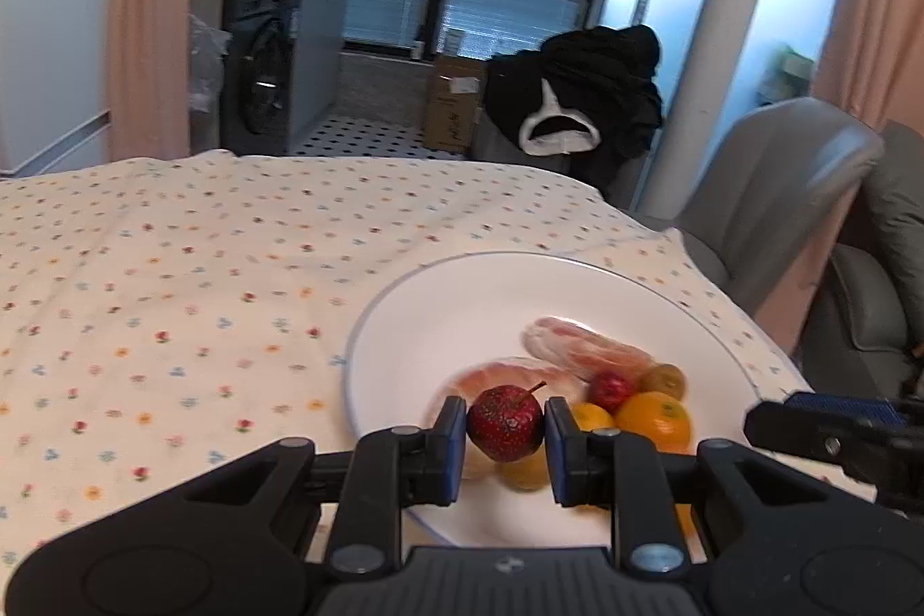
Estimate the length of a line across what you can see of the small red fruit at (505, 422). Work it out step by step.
Actual size ≈ 2.2 cm
Endpoints: (505, 385), (505, 462)
Size in pixels = 462 − 385 = 77 px
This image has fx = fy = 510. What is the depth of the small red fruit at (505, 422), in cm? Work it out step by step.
Distance = focal length × actual size ÷ size in pixels = 510 × 2.2 ÷ 77 = 14.6 cm
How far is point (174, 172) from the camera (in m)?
0.357
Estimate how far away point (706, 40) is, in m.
1.081
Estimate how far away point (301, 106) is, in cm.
211.0
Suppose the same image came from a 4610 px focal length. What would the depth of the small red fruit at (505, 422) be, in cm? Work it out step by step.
Distance = focal length × actual size ÷ size in pixels = 4610 × 2.2 ÷ 77 = 131.7 cm
